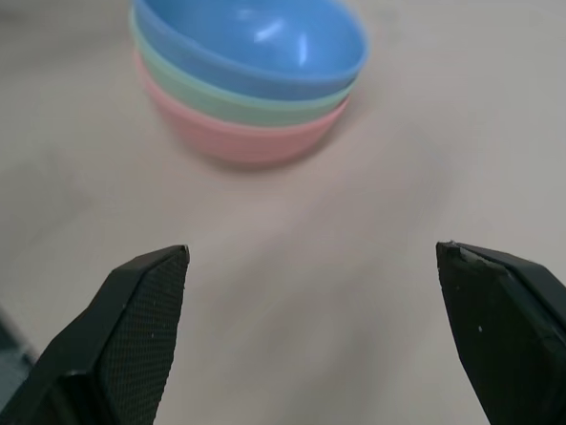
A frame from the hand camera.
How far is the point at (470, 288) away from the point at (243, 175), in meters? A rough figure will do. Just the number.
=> 0.19
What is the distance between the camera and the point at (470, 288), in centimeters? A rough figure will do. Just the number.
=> 8
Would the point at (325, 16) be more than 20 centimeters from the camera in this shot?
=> Yes.
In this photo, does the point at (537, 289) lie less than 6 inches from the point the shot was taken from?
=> Yes.
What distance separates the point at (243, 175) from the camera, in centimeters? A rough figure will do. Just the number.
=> 25
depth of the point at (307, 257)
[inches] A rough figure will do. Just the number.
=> 9
